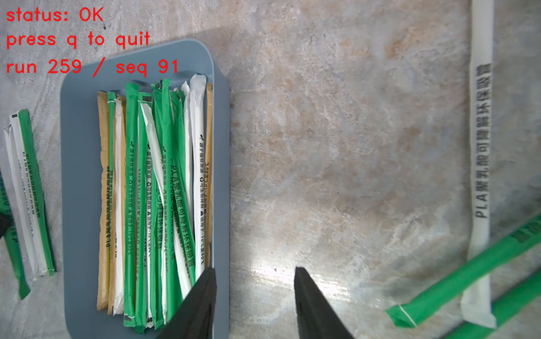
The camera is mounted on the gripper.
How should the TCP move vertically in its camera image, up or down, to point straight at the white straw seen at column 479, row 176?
up
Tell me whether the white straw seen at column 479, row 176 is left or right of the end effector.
right
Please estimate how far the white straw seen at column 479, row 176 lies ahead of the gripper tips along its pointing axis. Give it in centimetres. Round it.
5
